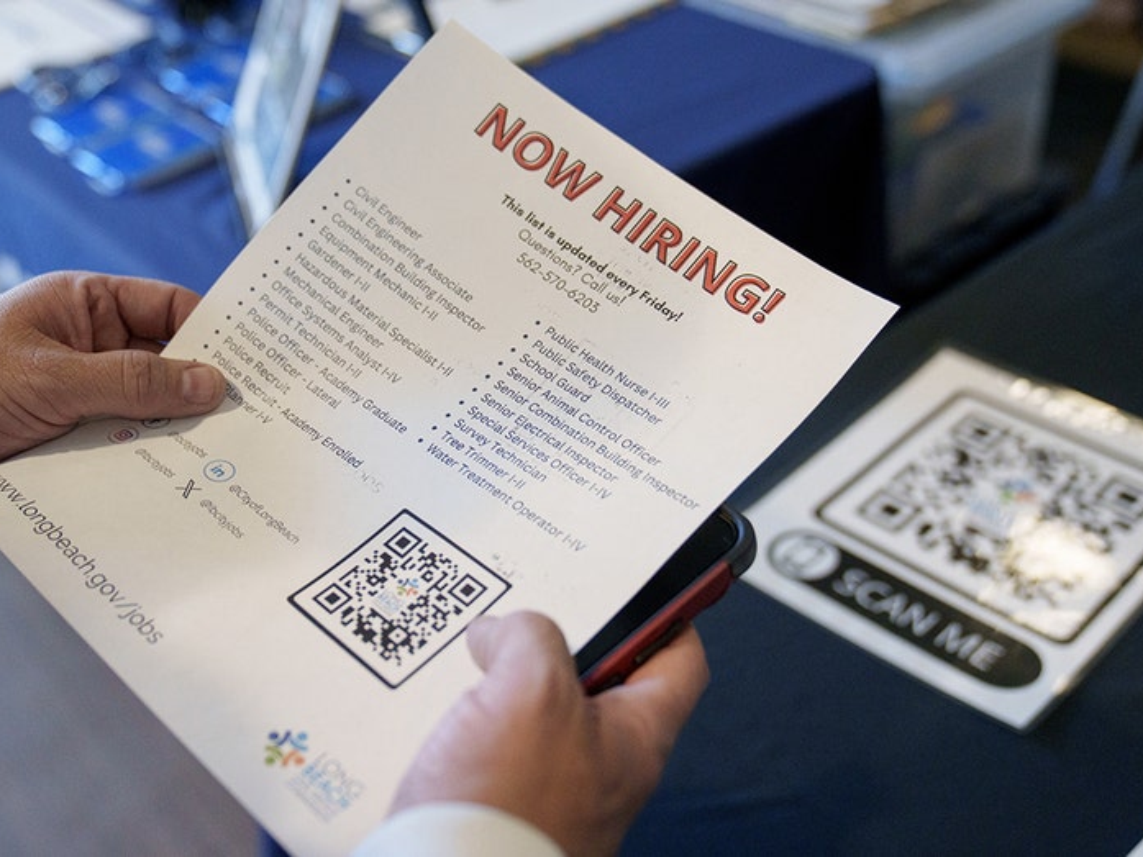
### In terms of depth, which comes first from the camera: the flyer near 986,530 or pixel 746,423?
pixel 746,423

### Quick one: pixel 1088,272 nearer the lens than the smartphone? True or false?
false

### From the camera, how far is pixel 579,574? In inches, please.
28.0

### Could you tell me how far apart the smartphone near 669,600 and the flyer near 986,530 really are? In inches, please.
11.5

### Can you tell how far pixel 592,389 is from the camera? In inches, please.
29.4

